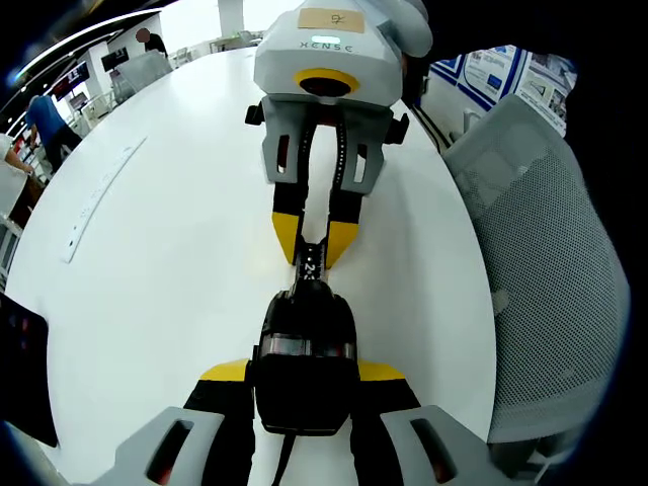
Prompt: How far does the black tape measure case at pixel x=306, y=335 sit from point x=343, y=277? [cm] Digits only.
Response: 11.1

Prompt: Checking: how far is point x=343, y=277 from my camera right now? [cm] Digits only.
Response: 18.5

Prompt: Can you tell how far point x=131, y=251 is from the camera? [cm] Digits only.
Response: 18.7

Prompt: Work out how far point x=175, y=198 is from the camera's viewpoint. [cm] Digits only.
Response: 22.3

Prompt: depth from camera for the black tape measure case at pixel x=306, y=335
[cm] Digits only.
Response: 7.9

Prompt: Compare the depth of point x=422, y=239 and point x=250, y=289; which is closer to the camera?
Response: point x=250, y=289

